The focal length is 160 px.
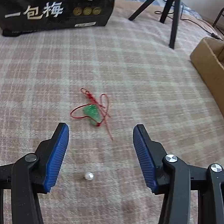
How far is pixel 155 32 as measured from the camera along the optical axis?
1.172 feet

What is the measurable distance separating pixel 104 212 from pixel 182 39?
43.0 centimetres

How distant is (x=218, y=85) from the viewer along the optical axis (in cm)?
25.6

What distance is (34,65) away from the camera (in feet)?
0.70

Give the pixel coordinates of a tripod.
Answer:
(170, 3)

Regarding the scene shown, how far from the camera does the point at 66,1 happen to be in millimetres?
230

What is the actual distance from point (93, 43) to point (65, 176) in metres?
0.23

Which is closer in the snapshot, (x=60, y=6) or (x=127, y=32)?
(x=60, y=6)

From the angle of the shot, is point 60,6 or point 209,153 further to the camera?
point 60,6

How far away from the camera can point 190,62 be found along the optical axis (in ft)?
1.06

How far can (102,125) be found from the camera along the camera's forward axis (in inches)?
7.73

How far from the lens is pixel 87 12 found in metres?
0.26

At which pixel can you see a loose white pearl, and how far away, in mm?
(88, 175), 158 mm

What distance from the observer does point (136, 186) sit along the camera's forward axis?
0.17 m

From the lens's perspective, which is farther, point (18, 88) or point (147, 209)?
point (18, 88)

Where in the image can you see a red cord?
(92, 113)

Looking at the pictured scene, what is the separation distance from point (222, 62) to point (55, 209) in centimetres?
49.8

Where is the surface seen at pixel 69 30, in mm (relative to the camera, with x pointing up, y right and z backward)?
(159, -82, -278)

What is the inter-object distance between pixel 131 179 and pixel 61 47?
229mm

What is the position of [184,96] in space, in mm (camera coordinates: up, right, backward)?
(23, 126, -258)
